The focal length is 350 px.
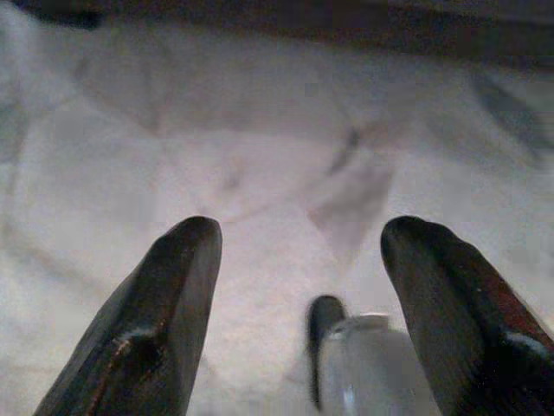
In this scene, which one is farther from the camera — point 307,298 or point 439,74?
point 439,74

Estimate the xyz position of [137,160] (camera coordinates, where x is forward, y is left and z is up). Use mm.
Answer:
(674, 276, 90)

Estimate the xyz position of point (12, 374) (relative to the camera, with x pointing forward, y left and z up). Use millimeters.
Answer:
(601, 460, -287)

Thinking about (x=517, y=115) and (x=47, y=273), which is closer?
(x=47, y=273)

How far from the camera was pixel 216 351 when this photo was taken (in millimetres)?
609

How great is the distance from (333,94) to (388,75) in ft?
0.530

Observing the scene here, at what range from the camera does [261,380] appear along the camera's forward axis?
1.984 feet

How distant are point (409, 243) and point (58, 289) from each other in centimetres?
70.2

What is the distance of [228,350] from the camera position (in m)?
0.611

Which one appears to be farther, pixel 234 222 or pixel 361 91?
pixel 361 91

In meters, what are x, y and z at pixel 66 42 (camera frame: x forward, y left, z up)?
(0.820, 0.504, 0.389)

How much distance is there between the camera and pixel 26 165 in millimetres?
665

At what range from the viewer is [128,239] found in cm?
64.4

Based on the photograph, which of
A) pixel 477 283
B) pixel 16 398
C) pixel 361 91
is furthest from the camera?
pixel 361 91

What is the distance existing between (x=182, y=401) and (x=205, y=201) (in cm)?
61.1

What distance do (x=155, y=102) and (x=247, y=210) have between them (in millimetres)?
300

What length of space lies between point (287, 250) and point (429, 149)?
0.418 meters

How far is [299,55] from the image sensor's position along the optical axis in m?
0.833

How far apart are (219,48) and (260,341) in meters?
0.644

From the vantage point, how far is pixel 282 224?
2.180 feet

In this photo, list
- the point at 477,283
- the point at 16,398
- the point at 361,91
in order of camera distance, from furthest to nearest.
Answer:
the point at 361,91 → the point at 16,398 → the point at 477,283

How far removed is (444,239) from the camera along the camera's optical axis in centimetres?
7.9

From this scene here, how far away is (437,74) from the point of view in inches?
34.07
